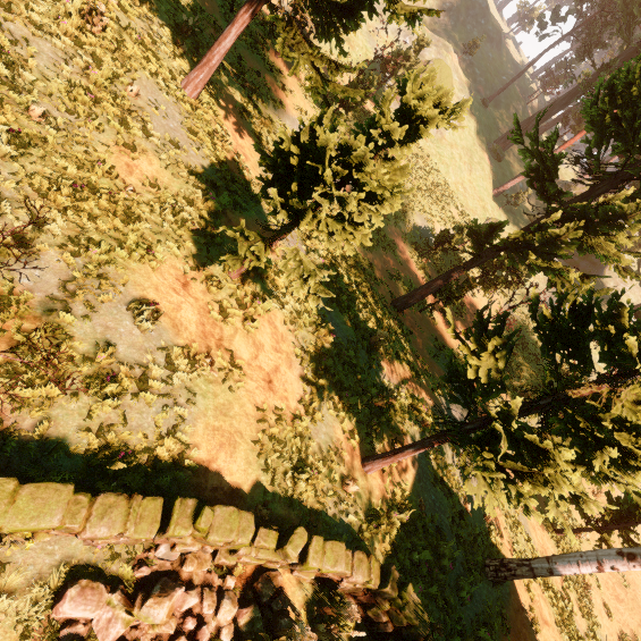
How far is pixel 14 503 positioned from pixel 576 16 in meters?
72.6

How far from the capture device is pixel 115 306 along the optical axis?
6.52m

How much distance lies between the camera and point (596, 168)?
565 inches

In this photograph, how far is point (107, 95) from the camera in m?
9.11

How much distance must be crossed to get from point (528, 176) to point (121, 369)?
1836 centimetres

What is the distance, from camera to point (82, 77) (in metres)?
8.86

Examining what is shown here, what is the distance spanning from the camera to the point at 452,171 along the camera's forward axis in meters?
36.9

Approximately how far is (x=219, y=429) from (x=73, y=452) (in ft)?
8.12

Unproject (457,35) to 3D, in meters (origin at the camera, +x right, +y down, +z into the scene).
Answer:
(20.65, -43.01, 55.06)

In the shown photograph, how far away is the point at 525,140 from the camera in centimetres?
5568

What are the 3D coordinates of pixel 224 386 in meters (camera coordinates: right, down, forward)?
(-2.03, 1.38, 7.57)

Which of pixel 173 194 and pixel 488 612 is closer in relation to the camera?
pixel 173 194

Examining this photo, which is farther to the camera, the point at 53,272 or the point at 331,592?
the point at 331,592

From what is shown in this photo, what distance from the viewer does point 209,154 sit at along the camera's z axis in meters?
11.4

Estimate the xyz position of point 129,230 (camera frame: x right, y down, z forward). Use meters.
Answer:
(-4.08, -1.92, 7.65)

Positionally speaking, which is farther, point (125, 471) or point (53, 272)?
point (53, 272)

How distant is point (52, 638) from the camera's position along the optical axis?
13.3 feet

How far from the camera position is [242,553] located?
545cm

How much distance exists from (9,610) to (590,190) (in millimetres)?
19918

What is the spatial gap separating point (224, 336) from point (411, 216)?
2353 cm

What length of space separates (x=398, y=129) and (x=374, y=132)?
37 cm

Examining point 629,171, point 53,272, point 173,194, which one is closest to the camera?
point 53,272

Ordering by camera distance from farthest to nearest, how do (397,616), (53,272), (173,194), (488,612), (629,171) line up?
(629,171) → (488,612) → (173,194) → (397,616) → (53,272)
